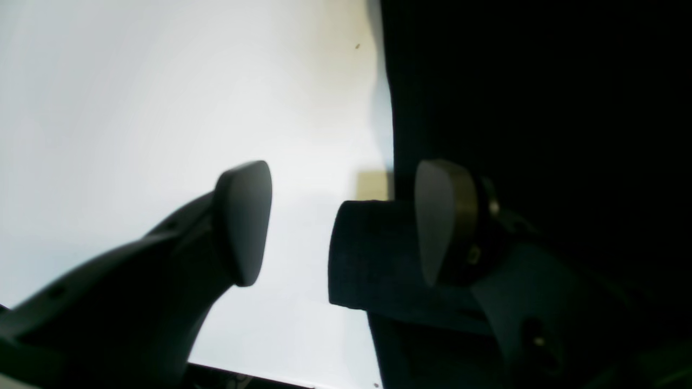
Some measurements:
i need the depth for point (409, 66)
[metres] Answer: Maybe 0.167 m.
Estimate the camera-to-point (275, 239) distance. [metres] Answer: Depth: 0.178 m.
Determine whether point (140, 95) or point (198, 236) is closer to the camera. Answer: Point (198, 236) is in front.
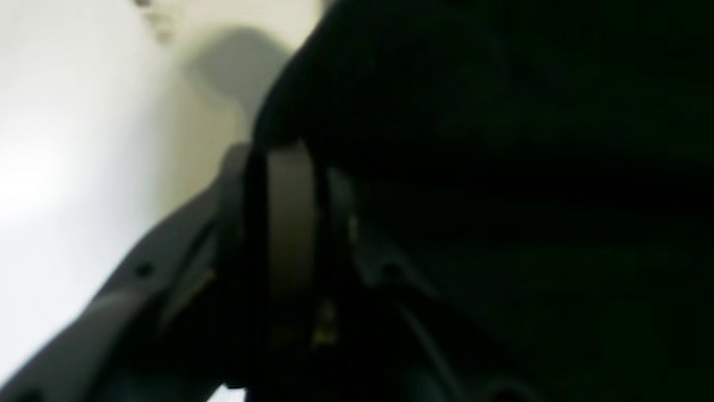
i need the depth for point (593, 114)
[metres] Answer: Maybe 0.168 m.
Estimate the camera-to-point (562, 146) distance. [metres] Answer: Depth: 0.165 m.
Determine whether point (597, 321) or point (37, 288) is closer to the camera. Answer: Point (37, 288) is in front.
